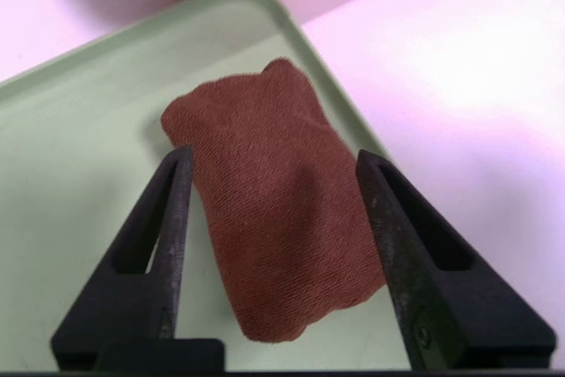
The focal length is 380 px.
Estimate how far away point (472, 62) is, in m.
0.251
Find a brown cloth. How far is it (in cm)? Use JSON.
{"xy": [274, 161], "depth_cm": 15.7}
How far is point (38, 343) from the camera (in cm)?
19.2
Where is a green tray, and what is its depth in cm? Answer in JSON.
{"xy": [9, 179], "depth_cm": 21.4}
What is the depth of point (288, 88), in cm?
17.0
